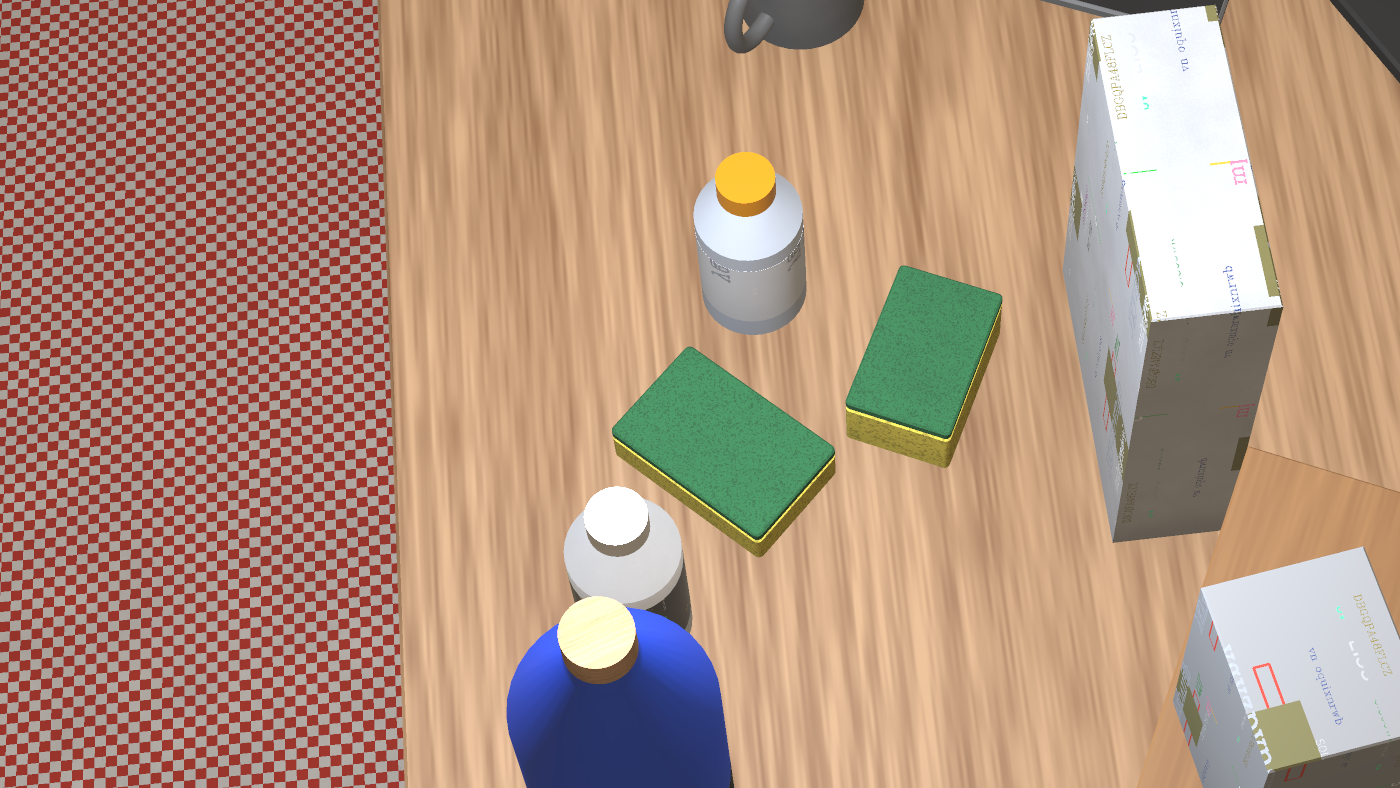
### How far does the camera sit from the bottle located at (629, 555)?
1.32 metres

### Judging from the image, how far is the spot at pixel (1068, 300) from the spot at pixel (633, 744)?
0.47 metres

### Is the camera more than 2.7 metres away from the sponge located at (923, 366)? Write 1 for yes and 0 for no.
0

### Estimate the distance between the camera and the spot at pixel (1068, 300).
1.49 metres

